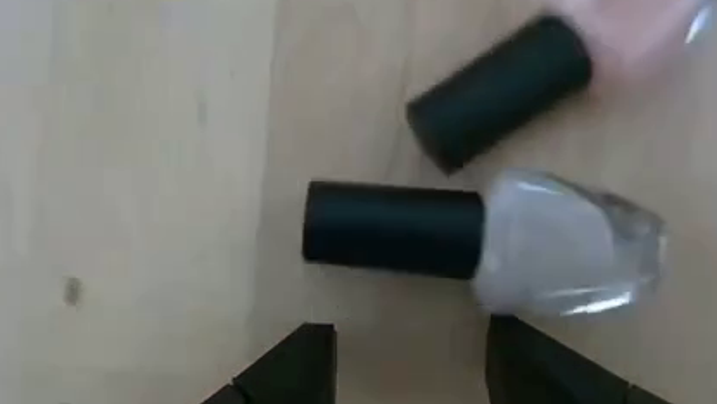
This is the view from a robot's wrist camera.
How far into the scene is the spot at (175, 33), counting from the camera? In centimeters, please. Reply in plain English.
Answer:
The z-distance from the camera to the spot at (175, 33) is 11.6 centimeters.
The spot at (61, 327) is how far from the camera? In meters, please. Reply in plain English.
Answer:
The depth of the spot at (61, 327) is 0.110 meters.
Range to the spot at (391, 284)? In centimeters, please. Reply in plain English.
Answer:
The depth of the spot at (391, 284) is 10.9 centimeters.
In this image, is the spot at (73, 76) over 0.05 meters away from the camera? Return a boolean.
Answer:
true
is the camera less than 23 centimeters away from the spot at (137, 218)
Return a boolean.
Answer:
true
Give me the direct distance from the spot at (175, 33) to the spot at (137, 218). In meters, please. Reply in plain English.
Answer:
The distance of the spot at (175, 33) from the spot at (137, 218) is about 0.038 meters.
